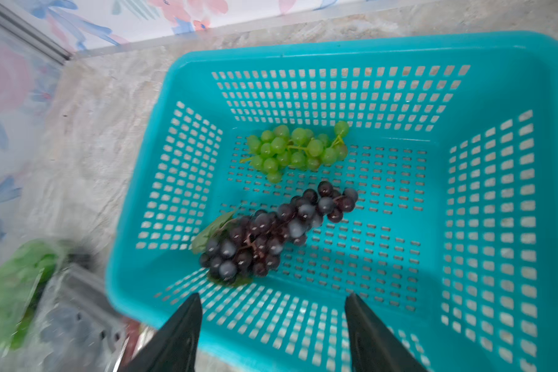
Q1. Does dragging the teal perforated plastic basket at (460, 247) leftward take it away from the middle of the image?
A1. No.

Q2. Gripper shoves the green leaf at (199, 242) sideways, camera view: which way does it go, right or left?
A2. Left.

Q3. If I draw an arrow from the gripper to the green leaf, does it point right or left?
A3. Left.

